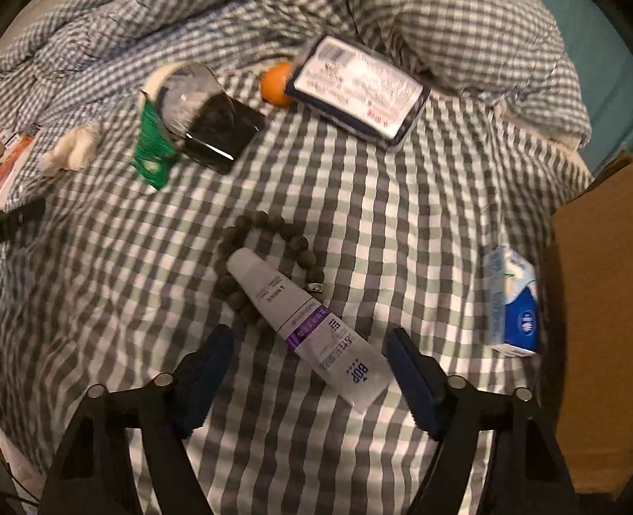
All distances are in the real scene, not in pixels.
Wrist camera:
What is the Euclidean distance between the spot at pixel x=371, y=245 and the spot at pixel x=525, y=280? 12.4 cm
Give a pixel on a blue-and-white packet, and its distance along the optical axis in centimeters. x=512, y=303, 13.4 cm
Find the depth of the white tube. 13.4 cm
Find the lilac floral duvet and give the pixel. I can't tell, because I don't see any lilac floral duvet.
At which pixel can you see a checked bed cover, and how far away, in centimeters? x=394, y=216, 18.5 cm
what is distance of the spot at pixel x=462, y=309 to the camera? 15.6 cm
